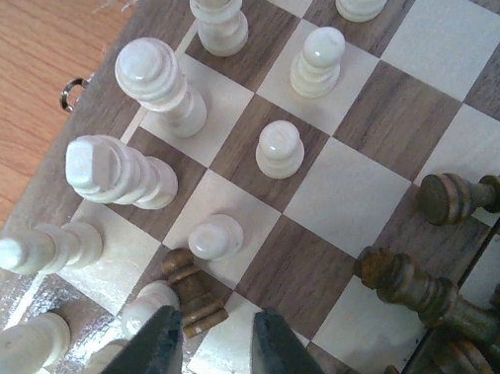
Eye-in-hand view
Give the up/down error between the gripper's forward axis and the board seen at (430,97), measured in the wrist camera view. (Unit: centimetres) Count up as positive.
+4.2
How far does the TCP still need to travel forward to reach the level of the board? (Unit: centimetres)
5.7
Left/right offset of the board with respect to the end effector? (Unit: centimetres) Positive means right.
+6.8
